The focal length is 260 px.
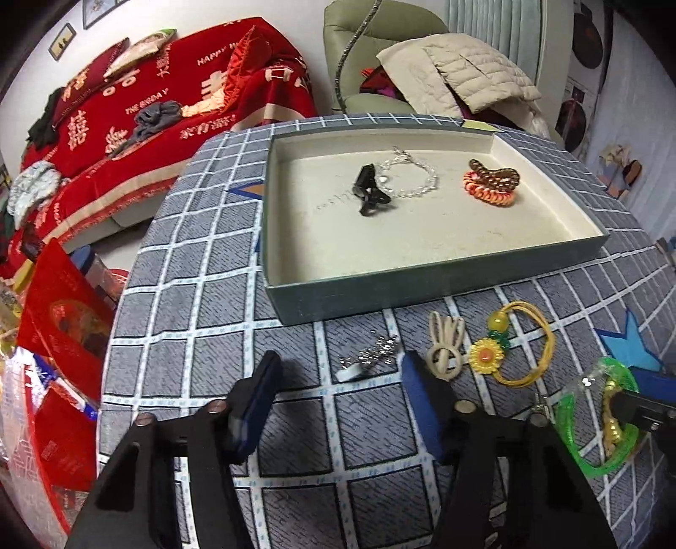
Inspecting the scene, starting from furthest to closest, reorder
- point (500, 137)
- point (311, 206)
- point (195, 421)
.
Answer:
point (500, 137), point (311, 206), point (195, 421)

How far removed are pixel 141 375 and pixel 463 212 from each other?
0.27 metres

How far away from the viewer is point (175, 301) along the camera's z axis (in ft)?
0.50

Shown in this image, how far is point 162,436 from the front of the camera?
0.198 feet

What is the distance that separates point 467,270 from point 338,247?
0.09 metres

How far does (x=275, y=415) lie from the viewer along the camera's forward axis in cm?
11.2

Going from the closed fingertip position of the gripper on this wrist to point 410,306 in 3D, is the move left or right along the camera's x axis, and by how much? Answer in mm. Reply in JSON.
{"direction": "right", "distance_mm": 40}

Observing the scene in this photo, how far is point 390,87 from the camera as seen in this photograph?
0.68 metres

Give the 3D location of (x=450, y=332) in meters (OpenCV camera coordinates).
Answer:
(0.060, 0.024, 0.133)

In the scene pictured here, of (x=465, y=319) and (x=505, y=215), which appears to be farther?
(x=505, y=215)

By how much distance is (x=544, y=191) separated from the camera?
0.21 metres

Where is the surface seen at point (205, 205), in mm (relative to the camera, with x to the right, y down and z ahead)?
(-131, -80, 218)

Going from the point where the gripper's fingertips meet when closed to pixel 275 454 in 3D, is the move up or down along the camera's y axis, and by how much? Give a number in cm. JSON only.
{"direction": "down", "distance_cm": 4.2}

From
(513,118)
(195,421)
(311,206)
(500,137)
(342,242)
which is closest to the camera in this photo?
(195,421)

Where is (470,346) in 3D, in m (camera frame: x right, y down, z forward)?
(0.072, 0.032, 0.130)

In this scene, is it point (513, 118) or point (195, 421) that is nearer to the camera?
point (195, 421)

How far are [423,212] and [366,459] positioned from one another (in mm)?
176

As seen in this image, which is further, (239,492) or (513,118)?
(513,118)

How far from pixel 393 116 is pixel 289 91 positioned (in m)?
0.53

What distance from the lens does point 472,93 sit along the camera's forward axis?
476 mm

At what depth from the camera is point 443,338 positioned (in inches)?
5.13

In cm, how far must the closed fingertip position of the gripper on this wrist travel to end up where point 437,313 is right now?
6.1

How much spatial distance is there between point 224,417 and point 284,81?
91.5cm

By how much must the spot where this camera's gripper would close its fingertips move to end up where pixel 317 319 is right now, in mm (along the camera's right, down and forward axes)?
(-13, -18, 11)

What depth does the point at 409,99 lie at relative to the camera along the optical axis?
0.57 m

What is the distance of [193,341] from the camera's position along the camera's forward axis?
0.448ft

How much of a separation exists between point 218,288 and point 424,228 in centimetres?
15.2
